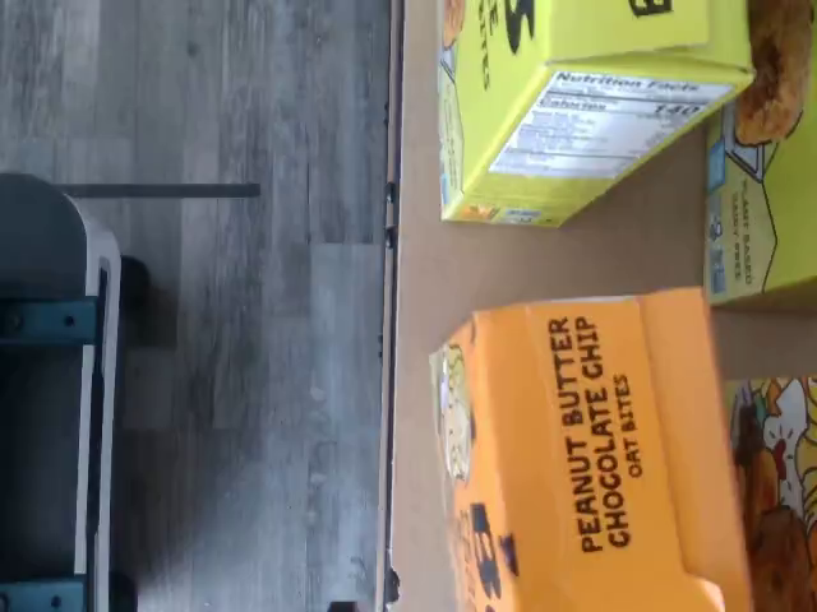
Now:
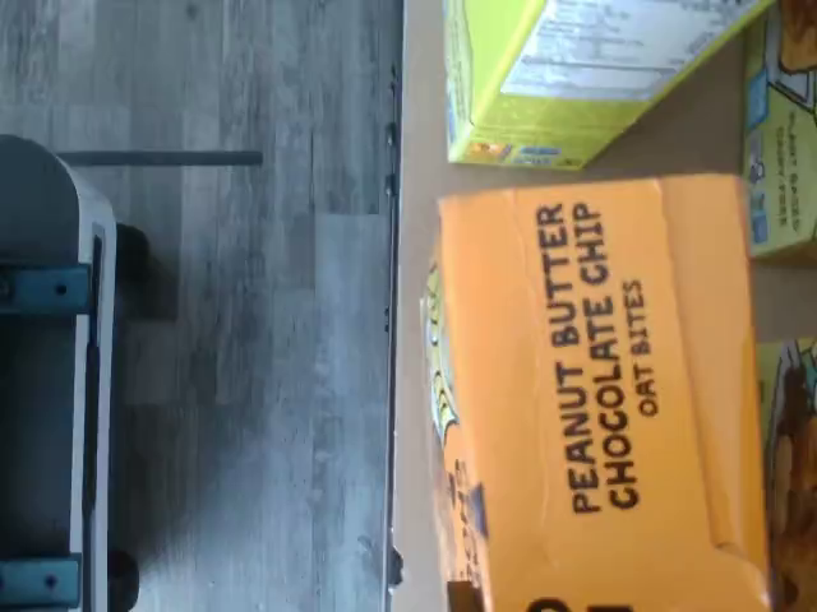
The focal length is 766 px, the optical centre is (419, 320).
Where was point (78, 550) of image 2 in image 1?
[82, 571]
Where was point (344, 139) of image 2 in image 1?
[338, 172]
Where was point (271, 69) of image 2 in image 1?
[268, 105]
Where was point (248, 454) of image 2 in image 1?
[244, 478]
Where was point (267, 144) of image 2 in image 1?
[265, 177]
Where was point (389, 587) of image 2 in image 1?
[387, 603]
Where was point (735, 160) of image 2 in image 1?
[698, 217]
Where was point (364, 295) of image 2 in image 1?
[358, 322]
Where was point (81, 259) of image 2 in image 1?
[88, 292]
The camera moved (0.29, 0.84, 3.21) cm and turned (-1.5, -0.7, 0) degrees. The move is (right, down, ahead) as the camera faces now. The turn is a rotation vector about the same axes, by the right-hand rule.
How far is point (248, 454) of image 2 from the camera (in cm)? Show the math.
In image 1: (244, 478)
Lens distortion: small
Corrected for the turn = (244, 478) rotated by (1.5, 0.7, 0) degrees = (255, 457)
Shift in x = 255 - 248 = 7 px, too small to triangulate
Estimated depth: about 97.8 cm
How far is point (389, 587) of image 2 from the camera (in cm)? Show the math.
In image 1: (387, 603)
Lens distortion: small
Corrected for the turn = (387, 603) rotated by (1.5, 0.7, 0) degrees = (397, 580)
Shift in x = 397 - 389 = 8 px, too small to triangulate
Estimated depth: about 26.8 cm
